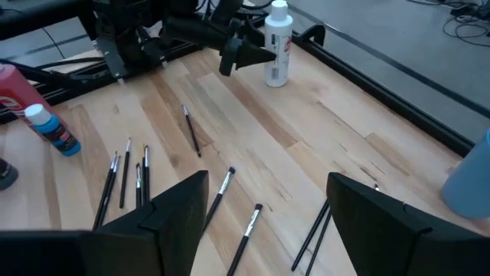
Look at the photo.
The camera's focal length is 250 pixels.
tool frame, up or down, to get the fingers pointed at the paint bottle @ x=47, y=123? Down
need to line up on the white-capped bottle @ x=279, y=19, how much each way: Right 4.9 cm and up 9.9 cm
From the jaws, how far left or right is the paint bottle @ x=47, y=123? Left 32.5 cm
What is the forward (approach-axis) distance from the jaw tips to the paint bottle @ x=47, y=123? Roughly 27.7 cm
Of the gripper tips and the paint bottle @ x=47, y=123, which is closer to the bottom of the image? The gripper tips
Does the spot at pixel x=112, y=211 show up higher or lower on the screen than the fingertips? Lower
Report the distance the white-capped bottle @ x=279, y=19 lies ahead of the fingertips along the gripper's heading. Roughly 38.7 cm
